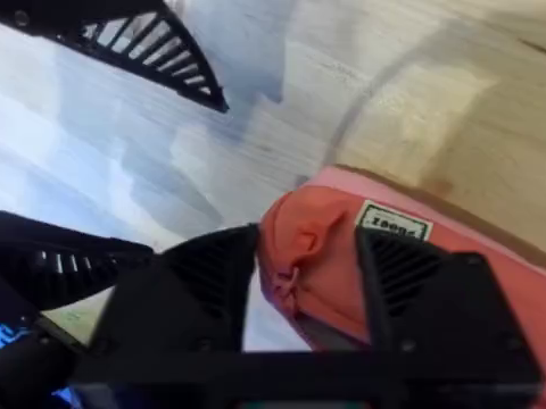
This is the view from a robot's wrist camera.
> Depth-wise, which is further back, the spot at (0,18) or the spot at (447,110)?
spot at (447,110)
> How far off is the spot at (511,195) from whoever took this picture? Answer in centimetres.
21.9
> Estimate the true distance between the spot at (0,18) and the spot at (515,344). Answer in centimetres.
19.6
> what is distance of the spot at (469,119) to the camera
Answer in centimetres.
21.8
